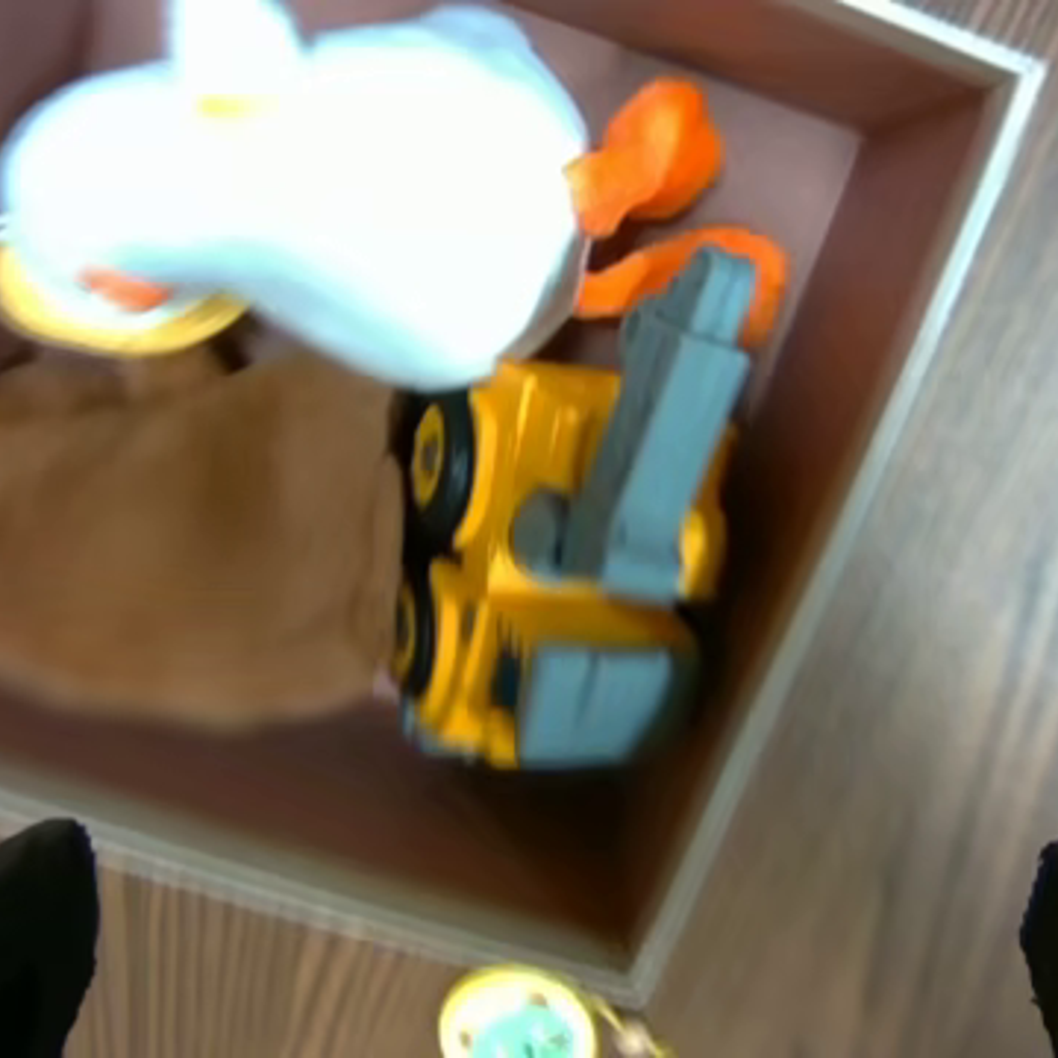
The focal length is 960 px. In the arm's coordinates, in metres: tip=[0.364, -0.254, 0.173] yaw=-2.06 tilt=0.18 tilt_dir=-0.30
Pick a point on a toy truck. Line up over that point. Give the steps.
Toy truck: pixel (565, 459)
Where the gripper would land: (579, 575)
Gap right in the image ≈ -0.003 m
Gap up in the image ≈ 0.019 m
Image right, in the arm's axes = (cos(yaw), sin(yaw)) = (cos(-2.06), sin(-2.06)) = (-0.470, -0.883)
Image up, in the arm's axes = (-sin(yaw), cos(yaw)) = (0.883, -0.470)
Move = gap right × image right + gap up × image up = -0.003 × (-0.470, -0.883) + 0.019 × (0.883, -0.470) = (0.018, -0.006) m
New position = tip + move = (0.364, -0.254) + (0.018, -0.006) = (0.382, -0.260) m
Length of the move = √(0.018² + (-0.006)²) = 0.019 m
Lined up already (within 0.02 m)? 0.019 < 0.02, so yes
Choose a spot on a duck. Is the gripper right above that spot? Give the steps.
Duck: pixel (348, 180)
Where the gripper would land: (579, 575)
Gap right in the image ≈ -0.044 m
Gap up in the image ≈ 0.072 m
Image right, in the arm's axes = (cos(yaw), sin(yaw)) = (cos(-2.06), sin(-2.06)) = (-0.470, -0.883)
Image up, in the arm's axes = (-sin(yaw), cos(yaw)) = (0.883, -0.470)
Move = gap right × image right + gap up × image up = -0.044 × (-0.470, -0.883) + 0.072 × (0.883, -0.470) = (0.084, 0.005) m
New position = tip + move = (0.364, -0.254) + (0.084, 0.005) = (0.448, -0.249) m
Length of the move = √(0.084² + 0.005²) = 0.084 m
Lined up (within 0.02 m)? 0.084 ≥ 0.02, so no
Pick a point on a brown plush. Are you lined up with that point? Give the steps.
Brown plush: pixel (154, 533)
Where the gripper would land: (579, 575)
Gap right in the image ≈ -0.082 m
Gap up in the image ≈ 0.006 m
Image right, in the arm's axes = (cos(yaw), sin(yaw)) = (cos(-2.06), sin(-2.06)) = (-0.470, -0.883)
Image up, in the arm's axes = (-sin(yaw), cos(yaw)) = (0.883, -0.470)
Move = gap right × image right + gap up × image up = -0.082 × (-0.470, -0.883) + 0.006 × (0.883, -0.470) = (0.044, 0.070) m
New position = tip + move = (0.364, -0.254) + (0.044, 0.070) = (0.408, -0.184) m
Length of the move = √(0.044² + 0.070²) = 0.083 m
Lined up (within 0.02 m)? 0.083 ≥ 0.02, so no
